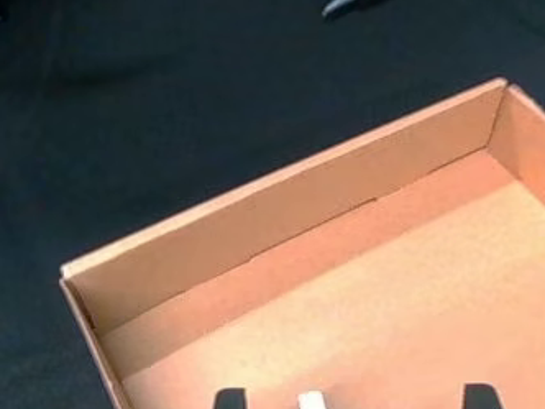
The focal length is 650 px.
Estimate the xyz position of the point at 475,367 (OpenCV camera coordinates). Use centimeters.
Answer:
(7.6, 6.1, 24.1)

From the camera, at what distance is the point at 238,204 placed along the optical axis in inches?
9.62

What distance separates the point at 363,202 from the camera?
0.945 feet

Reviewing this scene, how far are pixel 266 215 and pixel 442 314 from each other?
0.080m

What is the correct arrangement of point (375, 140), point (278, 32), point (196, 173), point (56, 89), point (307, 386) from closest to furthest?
point (307, 386), point (375, 140), point (196, 173), point (56, 89), point (278, 32)

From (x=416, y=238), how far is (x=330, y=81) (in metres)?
0.109

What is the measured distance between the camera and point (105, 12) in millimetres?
378

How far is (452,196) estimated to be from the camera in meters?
0.292

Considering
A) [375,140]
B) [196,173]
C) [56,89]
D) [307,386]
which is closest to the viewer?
[307,386]

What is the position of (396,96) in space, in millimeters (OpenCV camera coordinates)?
(65, -57, 336)

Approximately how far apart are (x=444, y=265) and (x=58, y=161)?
0.182 meters

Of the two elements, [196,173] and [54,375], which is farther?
[196,173]

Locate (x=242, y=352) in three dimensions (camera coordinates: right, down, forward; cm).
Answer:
(-1.1, 5.6, 24.6)

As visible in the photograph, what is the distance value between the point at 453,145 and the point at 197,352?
0.147m

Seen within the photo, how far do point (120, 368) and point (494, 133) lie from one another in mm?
195

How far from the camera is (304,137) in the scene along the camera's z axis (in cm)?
31.9

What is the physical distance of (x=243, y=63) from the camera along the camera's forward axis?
352mm

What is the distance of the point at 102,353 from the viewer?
23.3 cm

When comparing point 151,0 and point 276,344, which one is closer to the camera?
point 276,344

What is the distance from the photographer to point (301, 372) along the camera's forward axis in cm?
24.1

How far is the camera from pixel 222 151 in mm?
311

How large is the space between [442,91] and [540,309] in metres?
0.133

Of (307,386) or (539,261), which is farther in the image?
(539,261)
